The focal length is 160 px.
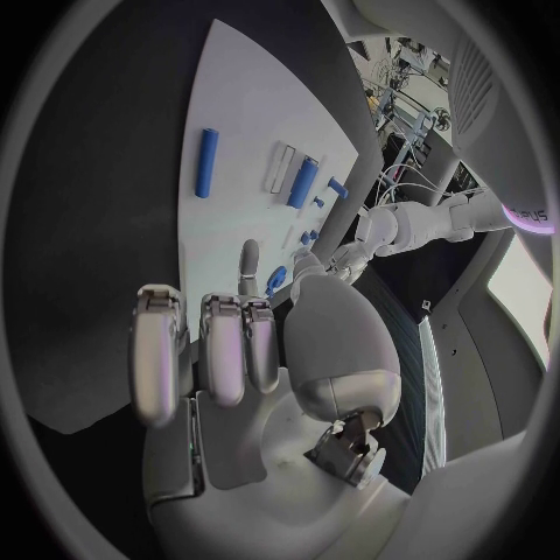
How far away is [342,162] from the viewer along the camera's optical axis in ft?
0.974

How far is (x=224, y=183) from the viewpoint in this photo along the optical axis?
0.506 feet

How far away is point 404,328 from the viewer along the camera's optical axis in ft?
6.400

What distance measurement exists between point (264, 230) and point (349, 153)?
25.7cm

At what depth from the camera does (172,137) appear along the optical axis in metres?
0.091

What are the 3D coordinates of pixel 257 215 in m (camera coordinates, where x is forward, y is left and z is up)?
(0.222, 0.028, 0.076)

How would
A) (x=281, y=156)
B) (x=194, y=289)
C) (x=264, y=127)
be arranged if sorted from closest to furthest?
(x=264, y=127)
(x=281, y=156)
(x=194, y=289)

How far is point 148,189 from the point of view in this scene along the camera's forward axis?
10.1cm

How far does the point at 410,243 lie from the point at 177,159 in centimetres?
50.0

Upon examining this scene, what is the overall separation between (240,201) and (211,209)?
0.040 m

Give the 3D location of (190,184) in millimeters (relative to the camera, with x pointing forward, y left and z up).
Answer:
(126, 82, 72)

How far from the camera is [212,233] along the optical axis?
18.1 centimetres

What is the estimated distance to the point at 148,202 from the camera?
107 mm

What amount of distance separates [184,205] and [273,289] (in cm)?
30.5

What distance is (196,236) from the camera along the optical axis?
0.164 meters

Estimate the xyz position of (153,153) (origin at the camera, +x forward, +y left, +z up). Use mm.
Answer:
(87, 99, 81)

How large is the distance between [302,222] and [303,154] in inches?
5.91

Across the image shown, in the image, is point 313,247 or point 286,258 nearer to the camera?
point 286,258

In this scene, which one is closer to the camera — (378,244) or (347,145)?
(347,145)

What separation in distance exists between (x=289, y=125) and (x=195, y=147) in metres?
0.120

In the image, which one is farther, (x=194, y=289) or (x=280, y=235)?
(x=280, y=235)

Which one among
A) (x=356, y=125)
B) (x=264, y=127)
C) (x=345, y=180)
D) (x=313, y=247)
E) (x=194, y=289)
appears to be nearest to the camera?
(x=264, y=127)

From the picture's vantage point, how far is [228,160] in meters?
0.140
